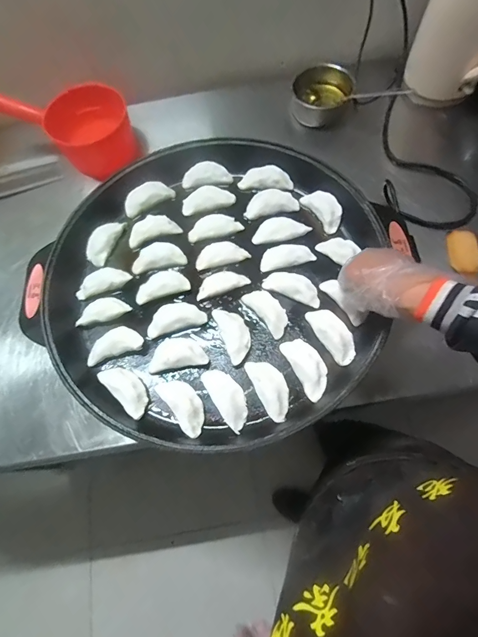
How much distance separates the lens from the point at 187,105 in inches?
32.44

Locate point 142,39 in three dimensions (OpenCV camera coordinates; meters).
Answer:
(-0.205, -0.591, 0.731)

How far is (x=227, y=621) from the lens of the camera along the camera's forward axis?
1.171 metres

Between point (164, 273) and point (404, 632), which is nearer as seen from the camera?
point (404, 632)

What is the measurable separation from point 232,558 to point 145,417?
40.18 inches

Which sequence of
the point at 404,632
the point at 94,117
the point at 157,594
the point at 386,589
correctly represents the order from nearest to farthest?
1. the point at 404,632
2. the point at 386,589
3. the point at 94,117
4. the point at 157,594

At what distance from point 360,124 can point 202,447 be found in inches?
30.68

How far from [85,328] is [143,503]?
954mm

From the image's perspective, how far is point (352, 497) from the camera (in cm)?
38.5

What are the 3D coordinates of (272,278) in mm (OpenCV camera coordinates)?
(57, -68, 584)

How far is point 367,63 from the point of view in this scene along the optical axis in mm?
810

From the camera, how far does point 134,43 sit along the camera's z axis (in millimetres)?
732

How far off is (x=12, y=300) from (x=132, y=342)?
12.64 inches

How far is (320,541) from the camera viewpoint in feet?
1.083

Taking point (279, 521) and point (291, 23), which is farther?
point (279, 521)

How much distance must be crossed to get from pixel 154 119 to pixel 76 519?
4.151 feet

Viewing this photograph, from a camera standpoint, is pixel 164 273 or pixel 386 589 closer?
pixel 386 589

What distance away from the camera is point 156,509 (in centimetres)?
126.4

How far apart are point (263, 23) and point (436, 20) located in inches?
13.78

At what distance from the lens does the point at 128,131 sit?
0.762 meters

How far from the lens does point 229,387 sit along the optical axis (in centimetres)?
50.5

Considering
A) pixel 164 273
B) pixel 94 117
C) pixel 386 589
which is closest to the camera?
pixel 386 589

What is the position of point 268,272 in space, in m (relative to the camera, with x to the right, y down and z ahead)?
(0.050, -0.079, 0.593)
